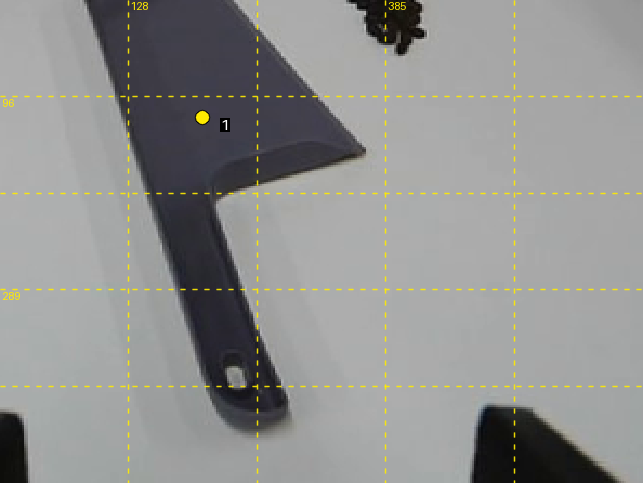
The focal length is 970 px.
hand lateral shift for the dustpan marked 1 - Left 0.7 inches
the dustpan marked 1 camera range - 21.2 inches
